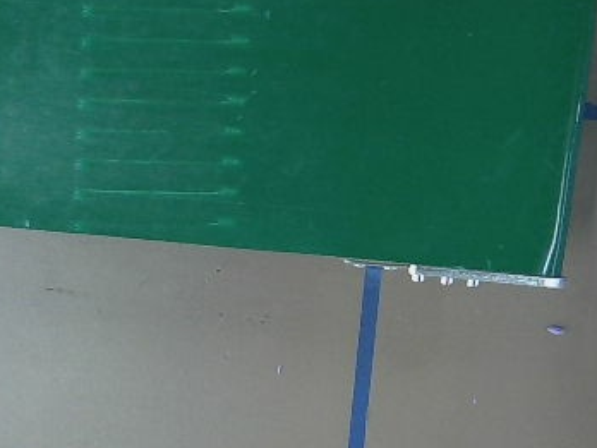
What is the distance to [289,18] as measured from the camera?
39.1 cm

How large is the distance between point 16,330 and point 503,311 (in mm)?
295

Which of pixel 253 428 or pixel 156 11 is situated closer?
pixel 156 11

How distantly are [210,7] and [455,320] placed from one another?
23.2 cm

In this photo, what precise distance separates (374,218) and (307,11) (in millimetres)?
107

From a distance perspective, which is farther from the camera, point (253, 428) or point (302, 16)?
point (253, 428)

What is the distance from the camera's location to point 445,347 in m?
0.481

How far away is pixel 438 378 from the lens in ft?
1.585

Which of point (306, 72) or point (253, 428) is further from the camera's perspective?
point (253, 428)

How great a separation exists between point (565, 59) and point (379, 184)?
0.360ft

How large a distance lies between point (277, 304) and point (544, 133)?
0.183m

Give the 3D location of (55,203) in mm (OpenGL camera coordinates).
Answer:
(-121, 10, -395)

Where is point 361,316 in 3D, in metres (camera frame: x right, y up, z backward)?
(0.038, -0.056, -0.478)

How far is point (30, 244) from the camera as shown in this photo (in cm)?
47.0

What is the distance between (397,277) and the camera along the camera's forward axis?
47.6 cm

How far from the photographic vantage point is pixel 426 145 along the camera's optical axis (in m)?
0.397

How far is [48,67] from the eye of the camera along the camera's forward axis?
1.285 feet

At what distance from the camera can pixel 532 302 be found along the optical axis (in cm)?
47.9

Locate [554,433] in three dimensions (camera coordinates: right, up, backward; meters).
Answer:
(0.159, -0.130, -0.488)

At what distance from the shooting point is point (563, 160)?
400mm

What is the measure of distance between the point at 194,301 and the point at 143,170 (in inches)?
4.31
